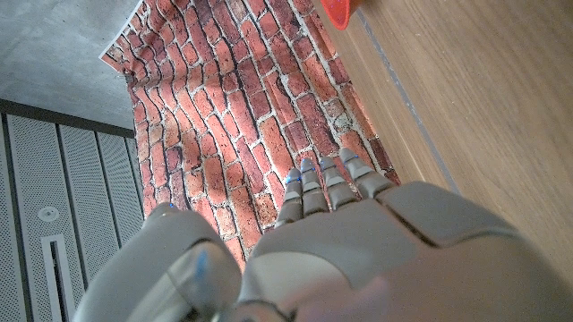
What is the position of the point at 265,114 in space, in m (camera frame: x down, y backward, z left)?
(-0.150, -0.633, 0.053)

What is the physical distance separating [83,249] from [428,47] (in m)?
1.587

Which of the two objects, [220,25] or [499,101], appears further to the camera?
[220,25]

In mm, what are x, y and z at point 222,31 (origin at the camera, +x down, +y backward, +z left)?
(-506, -815, 244)

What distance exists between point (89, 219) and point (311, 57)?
1433mm

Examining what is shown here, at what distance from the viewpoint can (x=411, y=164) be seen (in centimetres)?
41.4

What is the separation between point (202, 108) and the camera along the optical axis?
2.419 feet

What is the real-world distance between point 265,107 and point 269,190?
0.808 ft

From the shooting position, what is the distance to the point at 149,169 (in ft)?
2.507

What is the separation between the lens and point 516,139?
167 millimetres

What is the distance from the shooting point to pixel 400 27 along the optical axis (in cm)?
25.6

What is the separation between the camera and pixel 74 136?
4.106 ft

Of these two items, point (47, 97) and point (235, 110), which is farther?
point (47, 97)

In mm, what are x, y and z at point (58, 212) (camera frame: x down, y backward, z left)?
(222, -1041, 1167)

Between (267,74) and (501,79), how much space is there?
0.606 meters

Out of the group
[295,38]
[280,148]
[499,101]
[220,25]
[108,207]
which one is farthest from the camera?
[108,207]

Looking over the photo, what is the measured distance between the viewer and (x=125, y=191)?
137.8cm

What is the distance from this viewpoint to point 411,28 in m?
0.236

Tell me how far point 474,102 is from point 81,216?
1.634 meters

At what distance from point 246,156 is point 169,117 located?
414mm

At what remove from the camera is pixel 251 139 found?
638mm

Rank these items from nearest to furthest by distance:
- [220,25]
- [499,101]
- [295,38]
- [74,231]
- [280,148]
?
[499,101] → [280,148] → [295,38] → [220,25] → [74,231]

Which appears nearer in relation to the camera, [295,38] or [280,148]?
[280,148]
